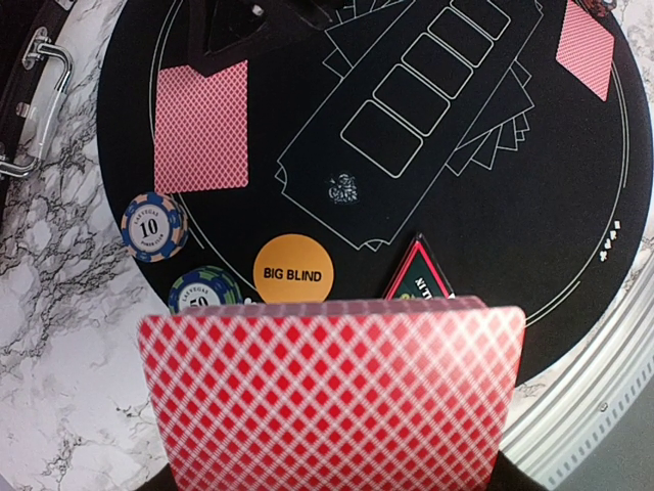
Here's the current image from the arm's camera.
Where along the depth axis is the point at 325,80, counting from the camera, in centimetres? 20.4 centimetres
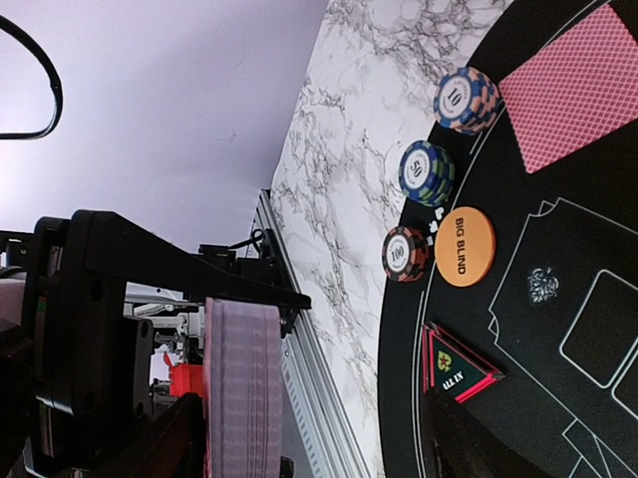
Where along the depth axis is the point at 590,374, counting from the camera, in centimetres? 11.1 centimetres
